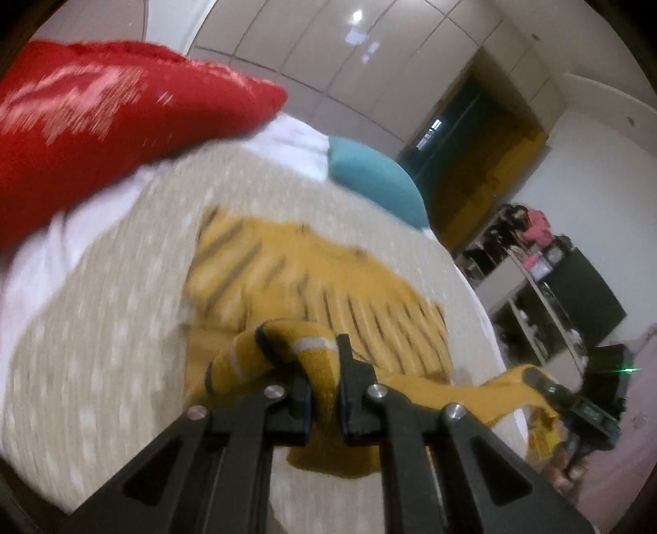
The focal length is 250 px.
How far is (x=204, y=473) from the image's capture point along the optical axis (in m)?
0.047

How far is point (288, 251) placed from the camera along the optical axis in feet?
1.194

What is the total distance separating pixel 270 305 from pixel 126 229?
0.726ft

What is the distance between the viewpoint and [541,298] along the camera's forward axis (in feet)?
3.828

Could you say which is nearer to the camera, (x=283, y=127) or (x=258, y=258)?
(x=258, y=258)

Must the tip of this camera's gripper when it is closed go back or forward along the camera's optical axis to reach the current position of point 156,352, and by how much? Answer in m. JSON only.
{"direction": "forward", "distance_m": 0.059}

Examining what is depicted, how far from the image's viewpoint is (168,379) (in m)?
0.181

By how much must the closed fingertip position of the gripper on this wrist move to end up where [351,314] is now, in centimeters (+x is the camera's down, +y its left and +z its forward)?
(2.0, -3.4, 20.4)

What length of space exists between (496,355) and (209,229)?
734mm

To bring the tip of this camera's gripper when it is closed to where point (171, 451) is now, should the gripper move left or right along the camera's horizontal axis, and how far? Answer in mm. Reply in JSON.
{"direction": "left", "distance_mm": 44}

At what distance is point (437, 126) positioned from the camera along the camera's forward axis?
231.0cm

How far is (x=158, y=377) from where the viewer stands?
176 mm

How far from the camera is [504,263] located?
1553mm

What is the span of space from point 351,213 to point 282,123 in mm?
694

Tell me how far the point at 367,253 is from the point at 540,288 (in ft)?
5.125

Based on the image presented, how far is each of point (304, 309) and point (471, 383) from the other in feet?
1.278

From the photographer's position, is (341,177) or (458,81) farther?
(458,81)

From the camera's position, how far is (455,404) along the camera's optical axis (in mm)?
69

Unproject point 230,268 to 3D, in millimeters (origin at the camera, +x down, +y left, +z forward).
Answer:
(-7, 112, 282)

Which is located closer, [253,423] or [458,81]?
[253,423]

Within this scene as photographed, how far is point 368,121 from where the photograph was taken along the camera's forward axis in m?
1.745

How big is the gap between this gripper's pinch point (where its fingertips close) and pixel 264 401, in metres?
0.061

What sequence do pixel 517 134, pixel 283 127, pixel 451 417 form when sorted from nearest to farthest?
1. pixel 451 417
2. pixel 283 127
3. pixel 517 134

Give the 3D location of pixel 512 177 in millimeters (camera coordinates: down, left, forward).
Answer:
(-985, -1892, 1879)

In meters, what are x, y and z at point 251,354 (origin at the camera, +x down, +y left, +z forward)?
(0.036, 0.034, 0.106)

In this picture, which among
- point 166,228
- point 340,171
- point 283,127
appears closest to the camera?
point 166,228

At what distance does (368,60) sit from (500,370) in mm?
2066
